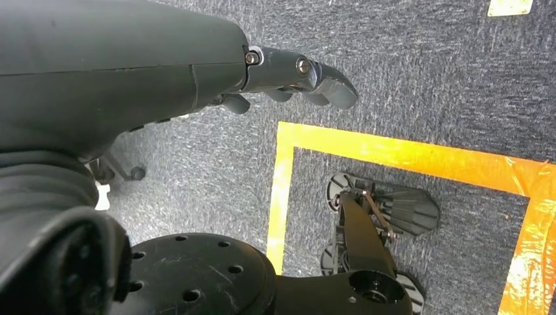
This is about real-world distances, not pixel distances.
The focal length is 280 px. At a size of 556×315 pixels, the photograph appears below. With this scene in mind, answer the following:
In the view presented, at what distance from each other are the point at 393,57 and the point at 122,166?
1.187m

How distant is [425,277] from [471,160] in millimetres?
246

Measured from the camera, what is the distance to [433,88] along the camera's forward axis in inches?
20.47

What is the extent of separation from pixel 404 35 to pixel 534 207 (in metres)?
0.370

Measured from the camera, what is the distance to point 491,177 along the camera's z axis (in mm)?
483

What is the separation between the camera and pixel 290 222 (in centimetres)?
75.6

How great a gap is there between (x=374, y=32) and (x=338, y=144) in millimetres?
241

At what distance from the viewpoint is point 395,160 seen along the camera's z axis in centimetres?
57.1

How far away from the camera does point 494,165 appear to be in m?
0.479

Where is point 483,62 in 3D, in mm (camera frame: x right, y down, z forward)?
(346, -166, 473)

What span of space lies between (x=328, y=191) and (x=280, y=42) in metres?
0.383

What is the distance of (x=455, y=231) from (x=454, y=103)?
23.6 cm

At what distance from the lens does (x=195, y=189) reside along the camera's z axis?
0.980 meters

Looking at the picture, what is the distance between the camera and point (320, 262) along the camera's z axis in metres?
0.710

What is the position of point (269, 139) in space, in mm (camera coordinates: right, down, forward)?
(-28, -56, 773)

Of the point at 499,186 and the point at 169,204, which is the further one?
the point at 169,204

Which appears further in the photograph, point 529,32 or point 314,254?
point 314,254

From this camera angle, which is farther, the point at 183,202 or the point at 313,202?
the point at 183,202

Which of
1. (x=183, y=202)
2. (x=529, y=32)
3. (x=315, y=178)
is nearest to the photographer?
(x=529, y=32)

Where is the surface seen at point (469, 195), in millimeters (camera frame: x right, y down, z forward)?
(341, 63, 504)

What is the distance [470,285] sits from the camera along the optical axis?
51.6 cm

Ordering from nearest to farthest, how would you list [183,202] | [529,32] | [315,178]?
[529,32], [315,178], [183,202]

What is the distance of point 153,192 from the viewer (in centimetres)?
113.8
